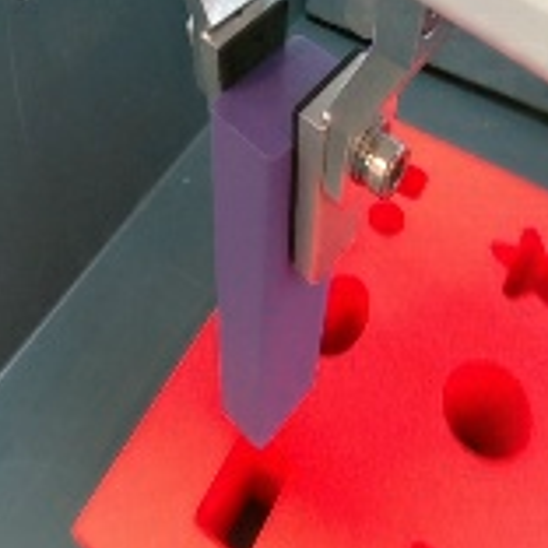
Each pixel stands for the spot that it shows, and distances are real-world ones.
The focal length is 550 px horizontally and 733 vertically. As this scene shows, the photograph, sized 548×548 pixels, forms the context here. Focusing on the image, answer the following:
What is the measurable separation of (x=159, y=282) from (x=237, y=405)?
0.478 feet

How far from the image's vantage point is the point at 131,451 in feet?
0.703

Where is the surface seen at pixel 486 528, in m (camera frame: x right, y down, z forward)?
(0.077, 0.069, 0.197)

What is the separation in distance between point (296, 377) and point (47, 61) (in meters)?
0.196

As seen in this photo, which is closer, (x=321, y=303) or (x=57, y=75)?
(x=321, y=303)

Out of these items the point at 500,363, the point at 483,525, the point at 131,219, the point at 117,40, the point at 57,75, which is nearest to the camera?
the point at 483,525

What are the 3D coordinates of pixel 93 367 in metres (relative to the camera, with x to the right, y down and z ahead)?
(-0.098, 0.038, 0.292)

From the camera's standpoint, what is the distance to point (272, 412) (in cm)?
18.5

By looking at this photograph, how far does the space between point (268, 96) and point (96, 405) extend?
0.195m

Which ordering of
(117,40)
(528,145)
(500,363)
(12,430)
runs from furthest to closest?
(528,145), (117,40), (12,430), (500,363)

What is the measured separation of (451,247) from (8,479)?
231mm

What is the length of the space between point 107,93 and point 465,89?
0.251 m

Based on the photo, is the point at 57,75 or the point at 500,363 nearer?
the point at 500,363

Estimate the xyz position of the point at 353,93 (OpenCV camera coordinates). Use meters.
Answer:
(0.016, -0.027, 0.112)

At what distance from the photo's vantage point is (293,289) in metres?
0.158

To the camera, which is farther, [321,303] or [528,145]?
[528,145]

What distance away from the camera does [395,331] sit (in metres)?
0.241

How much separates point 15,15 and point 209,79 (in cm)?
19.0

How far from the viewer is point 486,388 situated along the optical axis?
23.8 centimetres

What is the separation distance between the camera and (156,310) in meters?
0.311

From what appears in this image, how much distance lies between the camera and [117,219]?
1.120ft

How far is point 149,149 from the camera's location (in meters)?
0.353

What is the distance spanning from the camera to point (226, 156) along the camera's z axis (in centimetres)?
13.2
